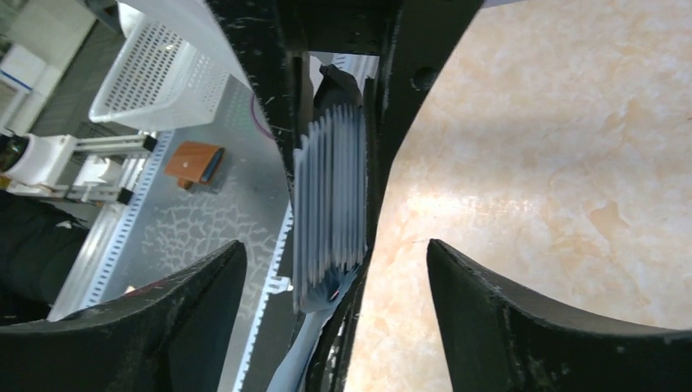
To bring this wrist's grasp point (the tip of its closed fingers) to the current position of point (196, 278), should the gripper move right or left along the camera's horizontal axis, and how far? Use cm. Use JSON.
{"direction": "left", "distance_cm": 3.8}

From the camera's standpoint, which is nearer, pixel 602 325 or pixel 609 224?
pixel 602 325

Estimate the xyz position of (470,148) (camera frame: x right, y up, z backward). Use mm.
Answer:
(155, 63, -441)

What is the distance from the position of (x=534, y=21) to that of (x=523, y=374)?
538mm

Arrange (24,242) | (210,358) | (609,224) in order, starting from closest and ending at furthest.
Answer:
(210,358) → (609,224) → (24,242)

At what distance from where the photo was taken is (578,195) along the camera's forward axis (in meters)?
0.367

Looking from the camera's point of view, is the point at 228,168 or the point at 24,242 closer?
the point at 228,168

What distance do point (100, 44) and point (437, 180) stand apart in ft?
13.605

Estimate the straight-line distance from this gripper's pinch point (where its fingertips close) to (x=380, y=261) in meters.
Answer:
0.291

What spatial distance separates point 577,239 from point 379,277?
0.694 ft

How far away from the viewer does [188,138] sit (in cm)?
69.2

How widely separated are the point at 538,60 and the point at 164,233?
0.632 metres

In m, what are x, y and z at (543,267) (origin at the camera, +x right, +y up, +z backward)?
(0.199, -0.070, -0.354)

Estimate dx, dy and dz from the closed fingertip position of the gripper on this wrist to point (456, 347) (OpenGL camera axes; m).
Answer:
(0.038, -0.025, 0.041)

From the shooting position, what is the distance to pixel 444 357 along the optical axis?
35.9cm

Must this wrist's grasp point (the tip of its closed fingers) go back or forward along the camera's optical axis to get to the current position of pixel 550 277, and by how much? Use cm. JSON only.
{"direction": "forward", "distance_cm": 19.9}

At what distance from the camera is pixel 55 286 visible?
2.363 ft

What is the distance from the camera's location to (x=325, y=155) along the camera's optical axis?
12.4 cm

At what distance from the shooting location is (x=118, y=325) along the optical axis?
65 mm

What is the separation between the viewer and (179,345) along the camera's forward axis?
0.273 feet

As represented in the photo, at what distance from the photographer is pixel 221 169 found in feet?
2.009

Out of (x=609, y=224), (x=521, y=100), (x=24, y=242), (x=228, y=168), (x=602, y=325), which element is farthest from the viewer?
(x=24, y=242)

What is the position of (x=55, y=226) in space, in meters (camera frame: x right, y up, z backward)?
(-0.641, -0.062, -0.769)

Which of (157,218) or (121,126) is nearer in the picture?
(157,218)

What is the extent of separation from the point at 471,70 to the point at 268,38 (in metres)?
0.453

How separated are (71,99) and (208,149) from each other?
3509 millimetres

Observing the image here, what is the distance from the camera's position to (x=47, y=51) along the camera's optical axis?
11.764ft
